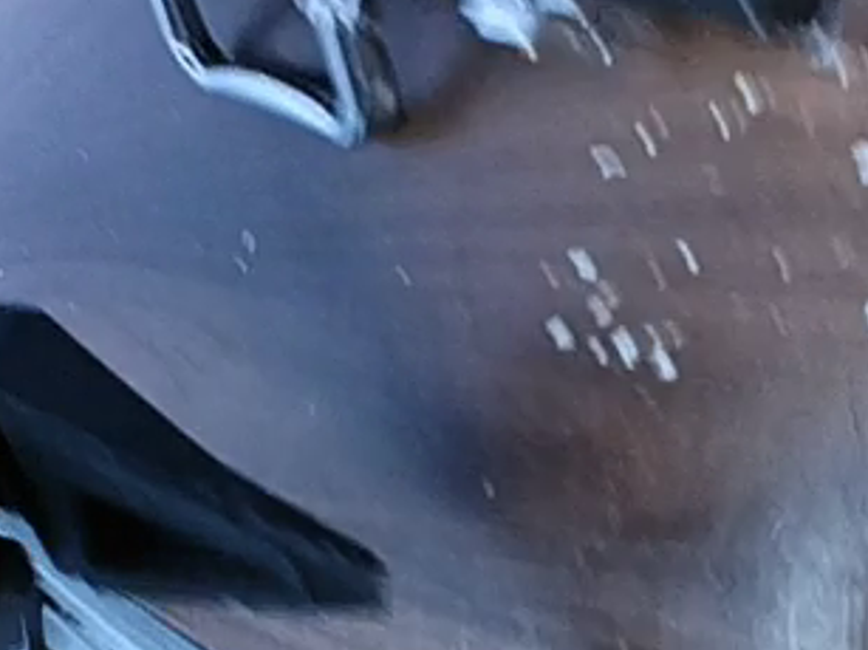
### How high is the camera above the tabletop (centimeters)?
12.6 cm

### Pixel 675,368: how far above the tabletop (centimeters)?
0.0 cm

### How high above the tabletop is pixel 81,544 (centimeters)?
6.6 cm

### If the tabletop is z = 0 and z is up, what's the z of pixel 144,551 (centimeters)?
5.5 cm

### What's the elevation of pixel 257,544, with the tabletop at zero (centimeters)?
5.0 cm

